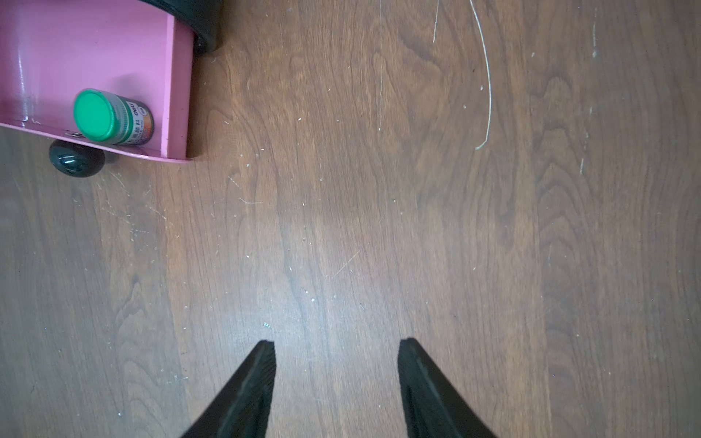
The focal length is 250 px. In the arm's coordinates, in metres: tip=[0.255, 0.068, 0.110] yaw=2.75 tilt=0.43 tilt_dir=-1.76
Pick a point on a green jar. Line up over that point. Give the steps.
Green jar: at (113, 119)
Where the gripper would land: (354, 278)
Offset right in the image: about -0.165 m
Offset up in the image: about 0.109 m
Image right, in the arm's axes = (cos(yaw), sin(yaw)) = (cos(2.75), sin(2.75)) = (-0.924, 0.382)
Image up, in the arm's axes = (-sin(yaw), cos(yaw)) = (-0.382, -0.924)
Move = offset right * image right + offset up * image up = -0.165 * (-0.924, 0.382) + 0.109 * (-0.382, -0.924) = (0.111, -0.164) m
Target = tip + move = (0.255, 0.068) + (0.111, -0.164) = (0.366, -0.096) m
Length of the move = sqrt(0.111^2 + (-0.164)^2) = 0.198 m
Lined up already (within 0.02 m)? 0.198 >= 0.02, so no
